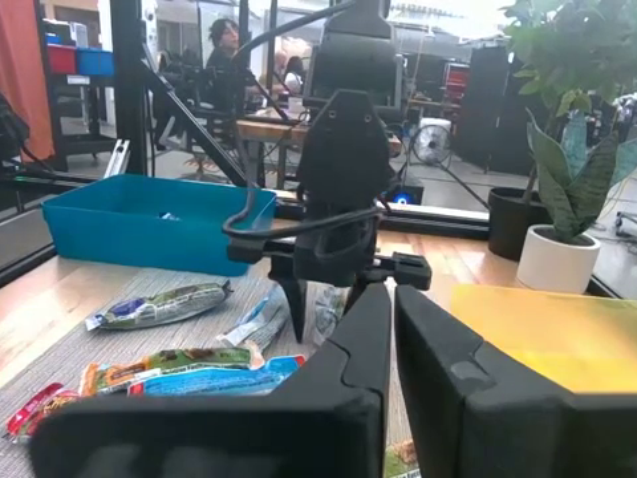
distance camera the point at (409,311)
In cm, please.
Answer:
Around 8.8 cm
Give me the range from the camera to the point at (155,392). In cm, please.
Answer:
Around 30.2 cm
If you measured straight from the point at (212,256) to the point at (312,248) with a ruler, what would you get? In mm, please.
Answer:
Around 248 mm
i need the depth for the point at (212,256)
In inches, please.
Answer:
Around 20.8 in
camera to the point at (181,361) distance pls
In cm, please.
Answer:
Around 33.4 cm
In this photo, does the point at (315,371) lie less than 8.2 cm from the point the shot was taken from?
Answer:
Yes
